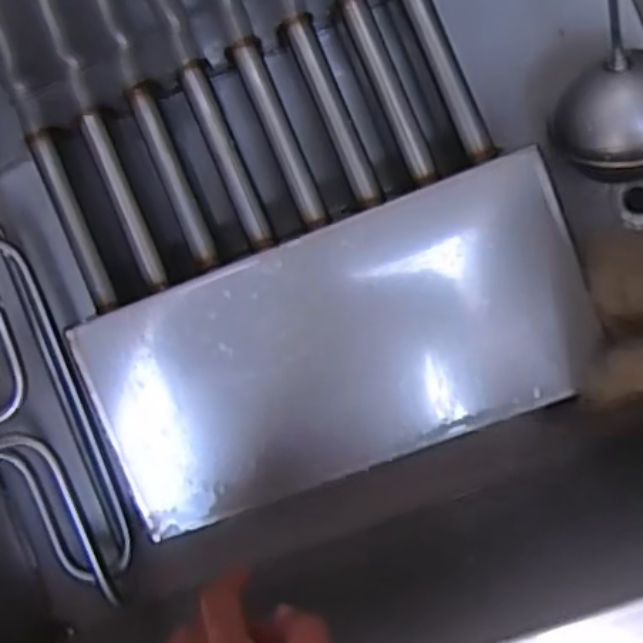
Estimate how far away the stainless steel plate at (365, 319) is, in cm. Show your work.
Endpoints: (109, 444), (579, 259)
True span ≈ 34.6 cm
Apparent span = sqrt((579 - 109)^2 + (444 - 259)^2) = 505 px
Focal length ≈ 820 px
Distance = focal length * true span / apparent span = 820 * 34.6 / 505 = 56.2 cm
